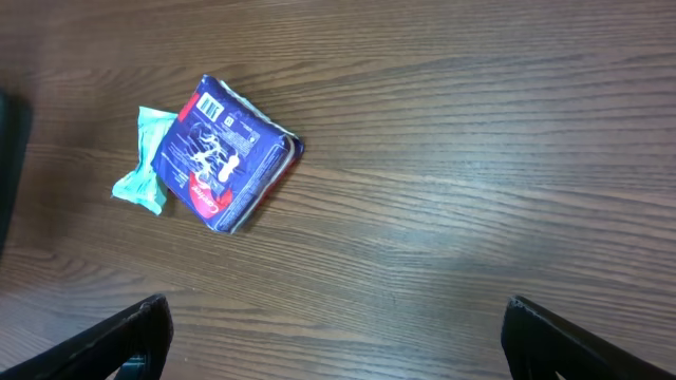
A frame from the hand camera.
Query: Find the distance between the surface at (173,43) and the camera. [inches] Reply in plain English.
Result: The surface at (173,43) is at a depth of 18.5 inches.
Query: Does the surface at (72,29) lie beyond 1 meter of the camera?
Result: no
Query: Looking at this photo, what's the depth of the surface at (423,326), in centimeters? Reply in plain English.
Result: Seen from the camera, the surface at (423,326) lies at a depth of 32.0 centimeters.
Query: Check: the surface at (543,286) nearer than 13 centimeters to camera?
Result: no
